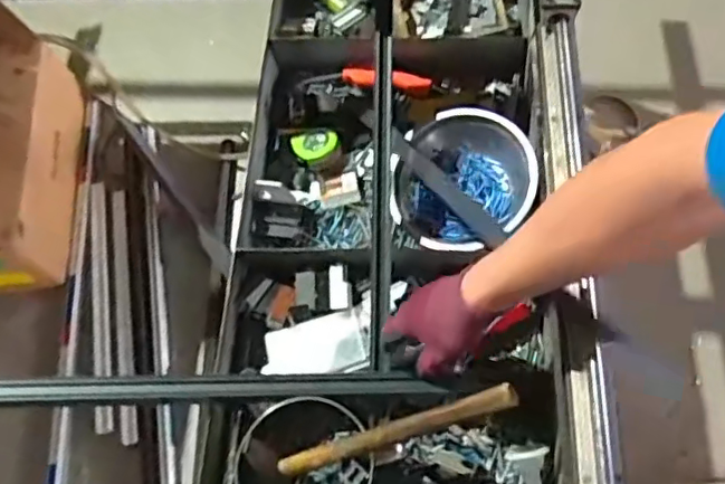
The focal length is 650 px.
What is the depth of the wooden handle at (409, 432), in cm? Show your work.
Opposite edges: (276, 471), (517, 393)
Real size: about 26.3 cm
Size in the image = sqrt((517 - 276)^2 + (471 - 393)^2) = 253 px
Depth = focal length * real size / size in the image = 650 * 26.3 / 253 = 67.6 cm
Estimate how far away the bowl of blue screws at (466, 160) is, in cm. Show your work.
Opposite edges: (393, 177), (539, 177)
Real size: about 20.2 cm
Size in the image = 539 - 393 = 146 px
Depth = focal length * real size / size in the image = 650 * 20.2 / 146 = 89.9 cm
